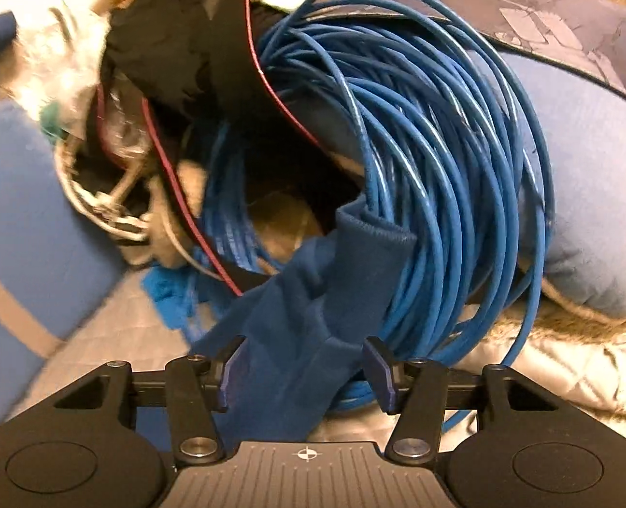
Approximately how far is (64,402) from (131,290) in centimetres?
40.2

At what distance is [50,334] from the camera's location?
404 mm

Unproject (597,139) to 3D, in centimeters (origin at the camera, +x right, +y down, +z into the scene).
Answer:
(16.3, -6.5, 15.0)

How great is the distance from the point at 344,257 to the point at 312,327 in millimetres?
43

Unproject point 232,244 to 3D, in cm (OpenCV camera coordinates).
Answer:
(-7.0, -0.8, 30.9)

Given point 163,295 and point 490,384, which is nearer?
point 490,384

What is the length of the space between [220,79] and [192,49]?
9.0 centimetres

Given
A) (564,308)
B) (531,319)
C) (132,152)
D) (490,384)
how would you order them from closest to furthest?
(490,384), (531,319), (564,308), (132,152)

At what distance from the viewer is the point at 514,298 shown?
0.166 m

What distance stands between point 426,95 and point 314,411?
0.178 m

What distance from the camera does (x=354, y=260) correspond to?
17.0 cm

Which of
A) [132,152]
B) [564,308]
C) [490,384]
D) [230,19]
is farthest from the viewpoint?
[132,152]

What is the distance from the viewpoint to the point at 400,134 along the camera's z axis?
17.8 centimetres

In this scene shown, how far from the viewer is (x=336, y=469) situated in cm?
5.2

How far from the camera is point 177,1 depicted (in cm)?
32.0

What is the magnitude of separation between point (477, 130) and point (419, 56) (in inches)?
2.08

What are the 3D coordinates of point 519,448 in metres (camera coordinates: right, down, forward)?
(0.038, 0.035, 0.051)

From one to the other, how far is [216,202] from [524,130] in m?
0.251

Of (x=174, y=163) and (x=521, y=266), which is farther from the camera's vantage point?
(x=174, y=163)

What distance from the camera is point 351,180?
23.8 centimetres

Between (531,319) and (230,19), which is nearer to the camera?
(531,319)

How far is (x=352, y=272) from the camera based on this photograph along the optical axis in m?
0.172

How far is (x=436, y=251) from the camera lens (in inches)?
6.39
